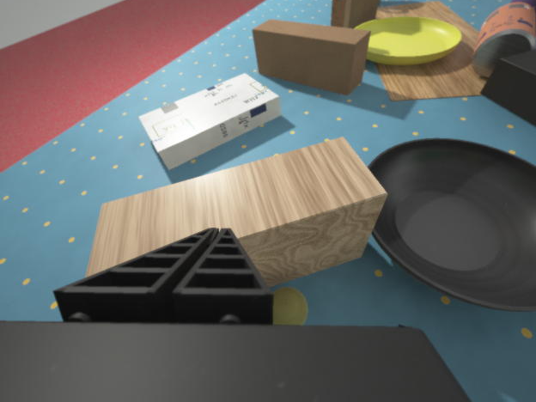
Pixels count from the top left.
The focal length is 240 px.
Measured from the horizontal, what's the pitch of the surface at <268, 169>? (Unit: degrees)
0

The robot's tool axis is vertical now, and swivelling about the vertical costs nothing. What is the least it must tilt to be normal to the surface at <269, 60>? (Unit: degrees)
90

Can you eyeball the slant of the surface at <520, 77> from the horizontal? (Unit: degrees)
90

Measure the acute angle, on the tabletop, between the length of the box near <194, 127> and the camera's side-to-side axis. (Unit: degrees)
33

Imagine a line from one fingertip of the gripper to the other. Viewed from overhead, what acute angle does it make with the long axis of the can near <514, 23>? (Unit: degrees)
59

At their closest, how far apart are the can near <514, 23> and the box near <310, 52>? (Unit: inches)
6

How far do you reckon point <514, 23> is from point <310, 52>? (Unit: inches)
11

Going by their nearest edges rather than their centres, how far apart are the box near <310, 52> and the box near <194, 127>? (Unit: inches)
2

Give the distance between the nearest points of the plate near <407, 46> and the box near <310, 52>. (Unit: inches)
2

